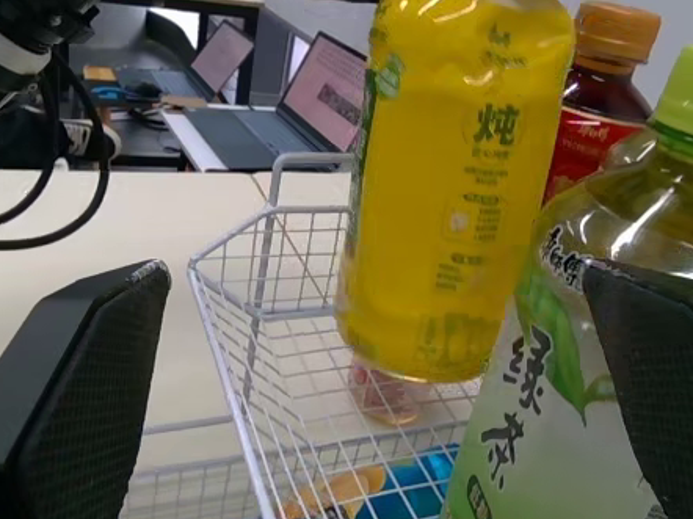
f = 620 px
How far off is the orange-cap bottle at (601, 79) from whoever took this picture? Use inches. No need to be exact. 9 inches
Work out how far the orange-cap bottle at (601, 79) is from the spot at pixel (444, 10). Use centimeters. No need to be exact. 10 centimeters
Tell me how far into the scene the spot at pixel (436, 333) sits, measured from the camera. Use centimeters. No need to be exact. 19 centimeters
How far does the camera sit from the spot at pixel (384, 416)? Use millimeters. 443 millimeters
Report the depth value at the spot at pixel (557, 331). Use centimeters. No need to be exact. 14 centimeters
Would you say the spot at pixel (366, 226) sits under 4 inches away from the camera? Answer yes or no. no
